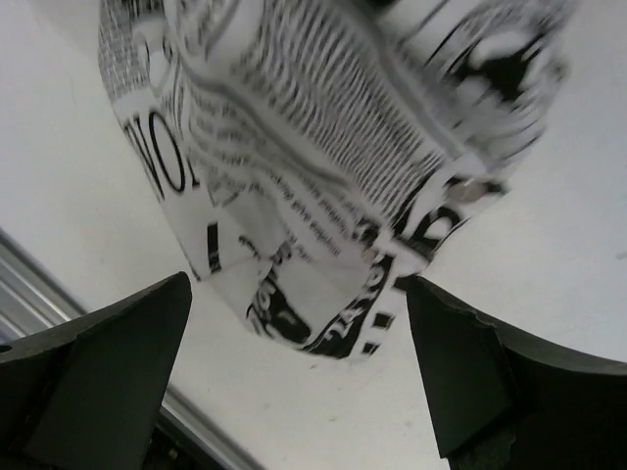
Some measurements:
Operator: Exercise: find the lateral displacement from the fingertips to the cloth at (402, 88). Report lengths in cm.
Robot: Estimate: 5.0 centimeters to the right.
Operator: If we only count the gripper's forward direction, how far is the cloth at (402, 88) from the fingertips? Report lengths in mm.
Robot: 100 millimeters ahead.
